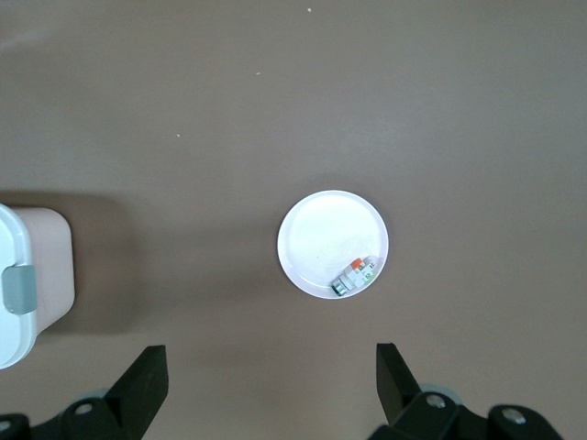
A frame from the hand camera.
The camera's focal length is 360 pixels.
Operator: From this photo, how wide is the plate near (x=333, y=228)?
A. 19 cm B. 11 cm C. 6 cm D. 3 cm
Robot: A
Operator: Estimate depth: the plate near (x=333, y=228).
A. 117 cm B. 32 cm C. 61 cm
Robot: C
